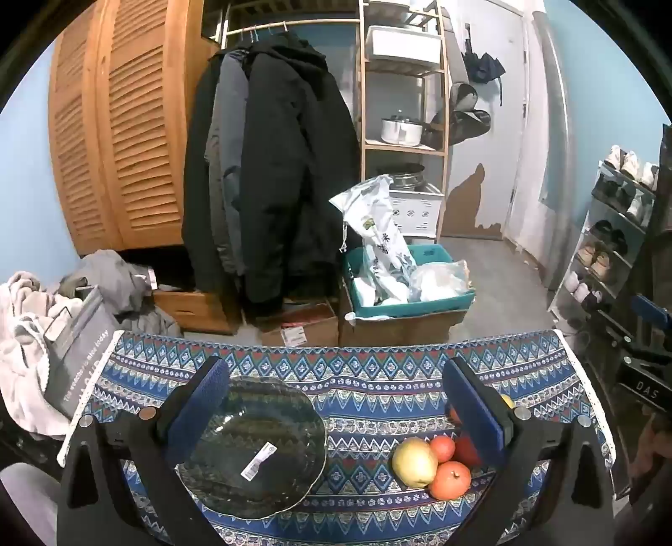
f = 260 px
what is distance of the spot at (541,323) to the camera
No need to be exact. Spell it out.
one hundred three centimetres

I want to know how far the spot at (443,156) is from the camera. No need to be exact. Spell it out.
seventy-four centimetres

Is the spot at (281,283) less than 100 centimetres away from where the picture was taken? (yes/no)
yes

